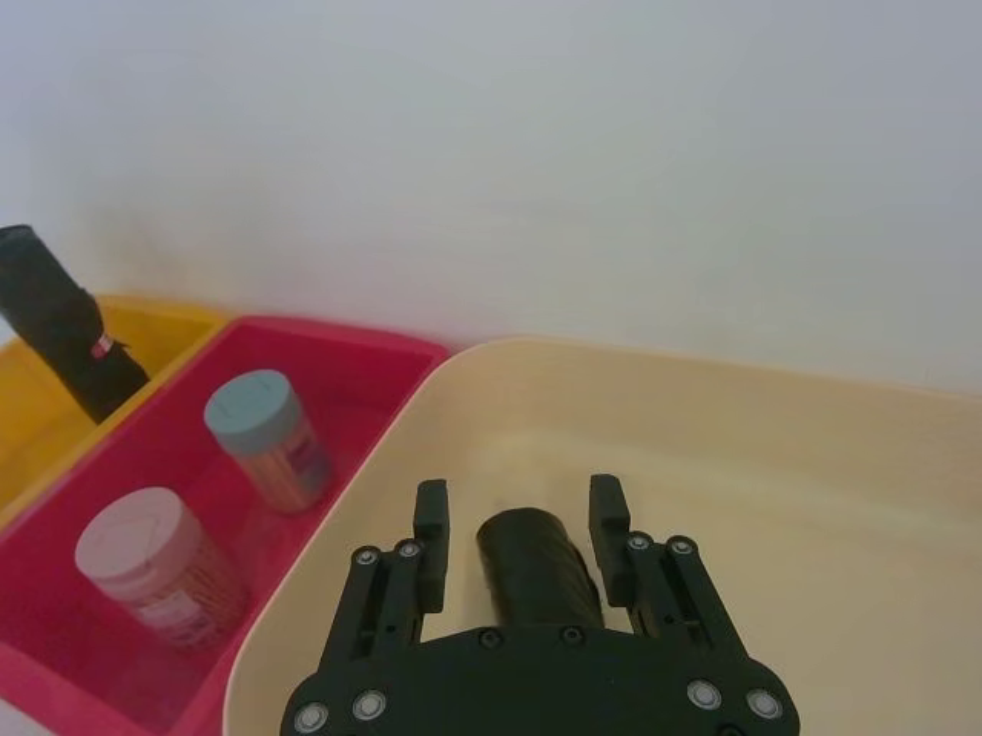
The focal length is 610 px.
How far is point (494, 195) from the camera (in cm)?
30.9
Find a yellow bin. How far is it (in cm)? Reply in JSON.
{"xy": [46, 433], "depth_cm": 47.8}
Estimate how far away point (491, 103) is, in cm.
27.7
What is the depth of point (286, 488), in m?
0.361
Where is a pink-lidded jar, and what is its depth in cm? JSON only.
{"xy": [148, 552], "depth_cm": 27.3}
